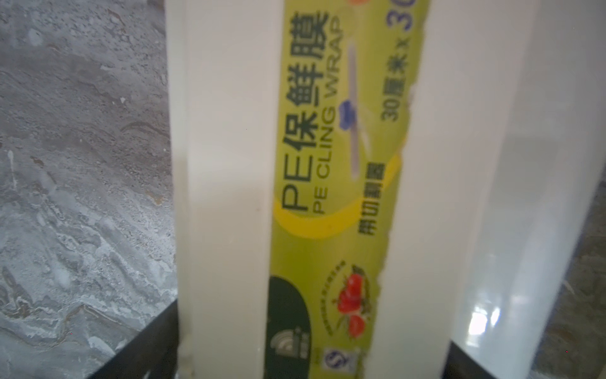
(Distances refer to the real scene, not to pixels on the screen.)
Next, the distance between the spot at pixel 524,342 and the spot at pixel 149,138. -> 29.9cm
What distance is the spot at pixel 129,141 from the camera at? -> 15.3cm
What is the depth value of the spot at pixel 524,342? -> 15.1cm
From the camera, how far is the spot at pixel 164,210? -> 16.0cm
How far into the scene is the spot at pixel 121,146, counting from the camera? -> 15.4cm
What is the distance between the camera and the spot at pixel 115,87? -> 14.6cm
Is the gap between the camera and the spot at pixel 498,243 smaller than 10cm? Write 1 for yes and 0 for no. -> 0
How far away from the viewer does the spot at pixel 149,138 sit? -> 15.1cm
